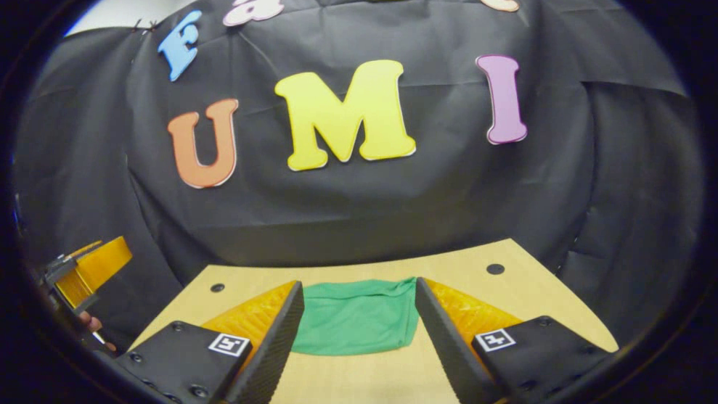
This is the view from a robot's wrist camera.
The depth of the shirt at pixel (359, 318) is 40.6 cm.
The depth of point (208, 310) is 42.0 cm.
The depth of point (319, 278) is 58.1 cm.
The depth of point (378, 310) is 43.5 cm.
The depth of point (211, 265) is 71.4 cm.
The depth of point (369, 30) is 55.2 cm.
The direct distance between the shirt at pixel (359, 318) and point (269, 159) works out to 53.9 cm.
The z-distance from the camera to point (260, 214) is 69.3 cm.
